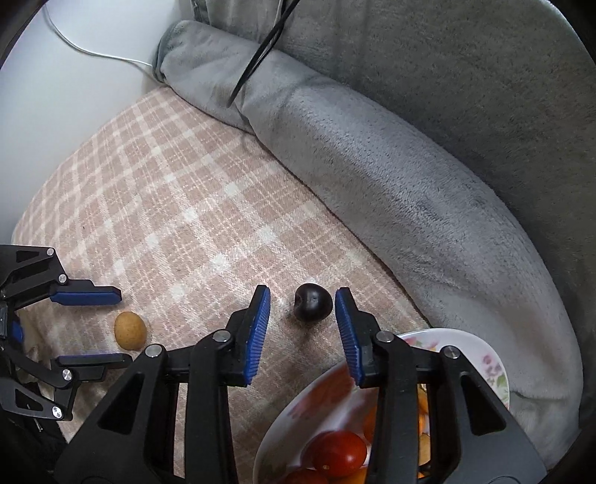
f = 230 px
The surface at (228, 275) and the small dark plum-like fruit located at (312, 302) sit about 6 cm from each other.
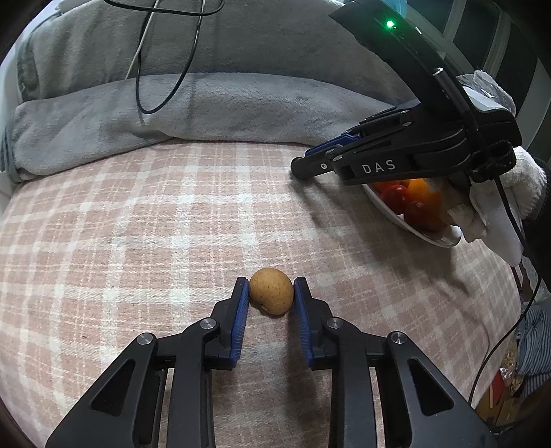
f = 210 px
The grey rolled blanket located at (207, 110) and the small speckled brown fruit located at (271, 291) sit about 18 cm from each other.
